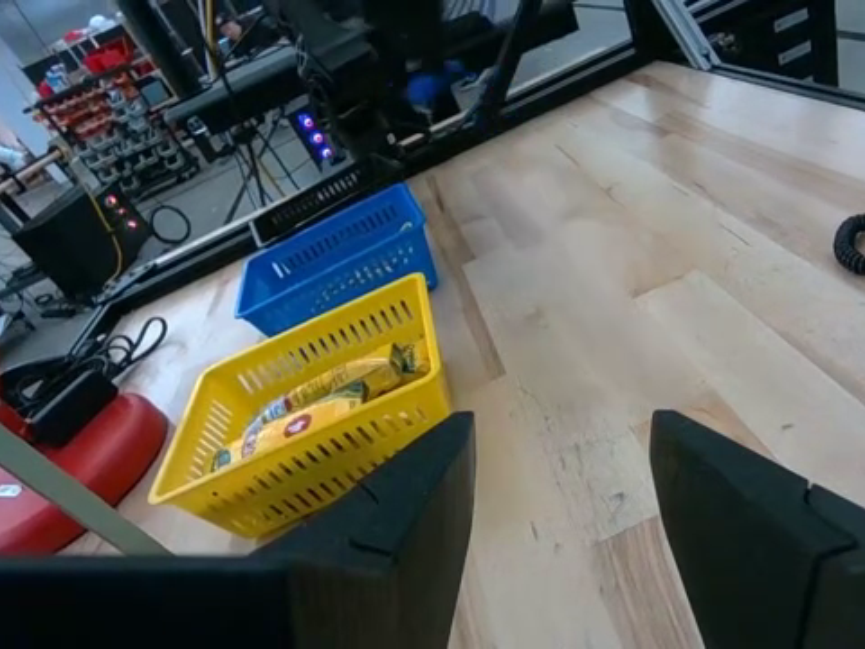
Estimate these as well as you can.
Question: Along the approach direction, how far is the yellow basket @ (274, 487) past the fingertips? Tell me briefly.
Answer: Around 146 mm to go.

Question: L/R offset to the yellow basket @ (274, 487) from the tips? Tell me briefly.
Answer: Looks like 128 mm left.

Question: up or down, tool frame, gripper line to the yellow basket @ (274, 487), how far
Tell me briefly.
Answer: Approximately 115 mm down.

